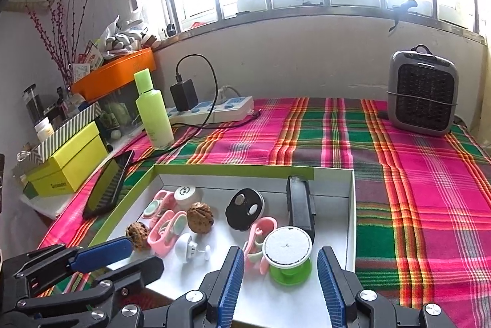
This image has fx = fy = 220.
Tapping the grey heater on its left edge sends it which way, away from the centre or toward the centre of the image?
[A] toward the centre
[B] away from the centre
[B] away from the centre
Should the photographer's focus distance for the grey heater be set farther or nearer compared with that for the green spool?
[A] farther
[B] nearer
[A] farther
The grey heater sits toward which compass direction, east or west, if this photo was taken with the camera level and looking south?
[A] east
[B] west
[B] west
For a time-of-flight sensor at the lens, would the grey heater or the green spool return its echo later? Choose the green spool or the grey heater.
[A] the green spool
[B] the grey heater
[B] the grey heater
